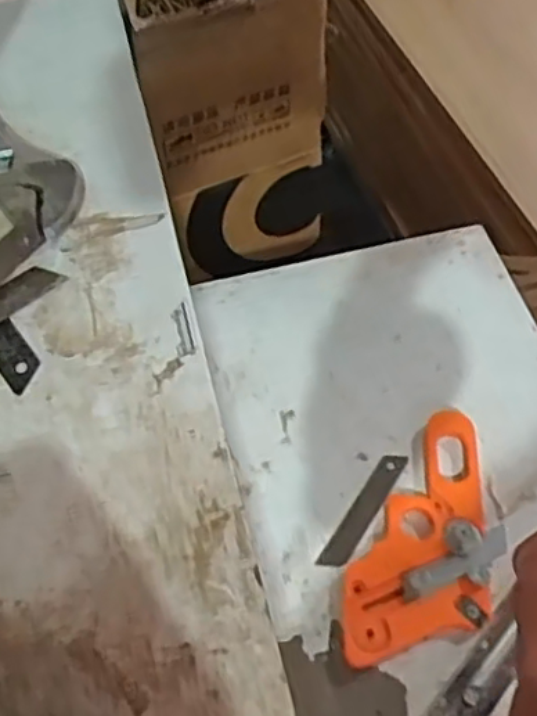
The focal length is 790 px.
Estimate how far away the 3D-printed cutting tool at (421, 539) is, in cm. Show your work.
Opposite edges: (476, 430), (347, 664)
True size parallel to the image plane ≈ 18.3 cm
Size in pixels = √((476 − 347)² + (664 − 430)²) = 267 px
Distance from the camera = focal length × true size / size in pixels = 790 × 18.3 / 267 = 54.1 cm
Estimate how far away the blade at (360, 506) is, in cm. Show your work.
Opposite edges: (399, 455), (328, 566)
True size parallel to the image plane ≈ 9.5 cm
Size in pixels = √((399 − 328)² + (566 − 455)²) = 132 px
Distance from the camera = focal length × true size / size in pixels = 790 × 9.5 / 132 = 56.9 cm
